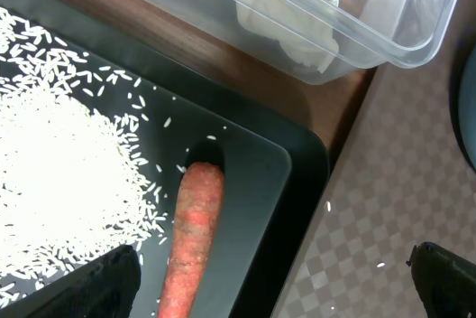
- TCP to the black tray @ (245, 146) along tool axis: 12cm
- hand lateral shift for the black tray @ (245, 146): 2cm left
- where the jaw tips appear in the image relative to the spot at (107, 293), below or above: above
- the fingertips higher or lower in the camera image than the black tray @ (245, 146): lower
